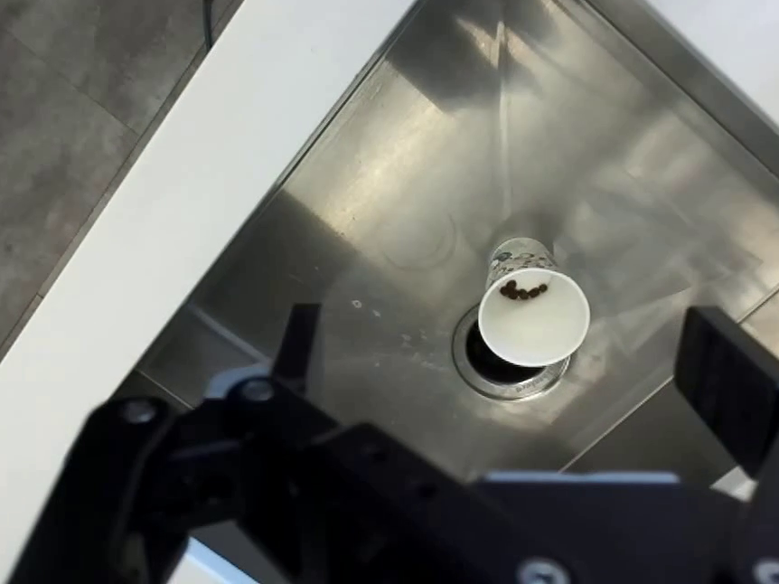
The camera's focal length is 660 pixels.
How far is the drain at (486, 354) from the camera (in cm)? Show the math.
True span ≈ 11.4 cm
Edge pixels: (453, 336), (547, 387)
Span in pixels = √((547 - 453)² + (387 - 336)²) = 107 px
Depth = focal length × true span / span in pixels = 660 × 11.4 / 107 = 70.3 cm
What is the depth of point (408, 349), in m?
0.695
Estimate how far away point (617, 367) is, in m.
0.679
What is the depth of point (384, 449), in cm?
9.3
